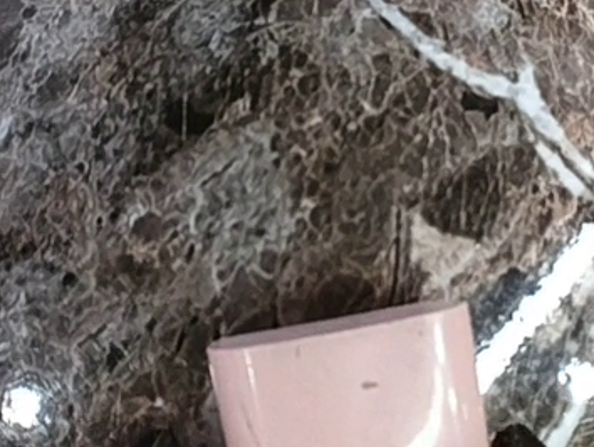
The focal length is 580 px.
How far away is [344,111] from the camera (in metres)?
0.115

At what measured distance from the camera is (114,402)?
105 millimetres

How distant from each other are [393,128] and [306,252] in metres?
0.031

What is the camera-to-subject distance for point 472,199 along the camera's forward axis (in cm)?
11.4

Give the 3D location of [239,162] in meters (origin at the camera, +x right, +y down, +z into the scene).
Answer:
(-0.011, -0.012, 0.112)

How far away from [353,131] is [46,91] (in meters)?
0.065

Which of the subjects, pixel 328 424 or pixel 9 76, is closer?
pixel 328 424

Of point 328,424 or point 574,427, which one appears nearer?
point 328,424

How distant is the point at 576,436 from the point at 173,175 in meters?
0.101

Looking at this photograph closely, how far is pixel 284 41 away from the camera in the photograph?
0.379ft

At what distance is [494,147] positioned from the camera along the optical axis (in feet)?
0.380

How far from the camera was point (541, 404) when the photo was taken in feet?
0.361

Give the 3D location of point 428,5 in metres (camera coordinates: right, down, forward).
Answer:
(0.029, -0.048, 0.119)

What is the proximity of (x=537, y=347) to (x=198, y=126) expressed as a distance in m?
0.083

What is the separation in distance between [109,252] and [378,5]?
0.076 m

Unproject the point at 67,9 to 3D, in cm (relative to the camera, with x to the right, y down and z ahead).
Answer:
(-5.1, -4.6, 11.4)

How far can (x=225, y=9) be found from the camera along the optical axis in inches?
4.55

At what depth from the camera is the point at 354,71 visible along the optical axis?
11.6 centimetres

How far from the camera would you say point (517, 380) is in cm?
11.0

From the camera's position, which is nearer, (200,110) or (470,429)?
(470,429)

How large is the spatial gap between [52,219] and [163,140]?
1.09 inches
